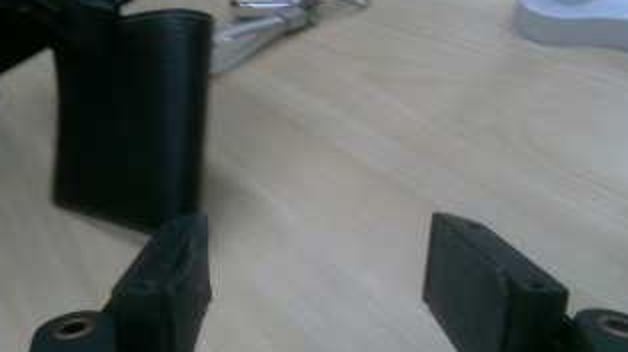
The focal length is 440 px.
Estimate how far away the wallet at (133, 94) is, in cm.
19.7
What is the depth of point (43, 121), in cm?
31.6
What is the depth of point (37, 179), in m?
0.27
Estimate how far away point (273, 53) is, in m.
0.30
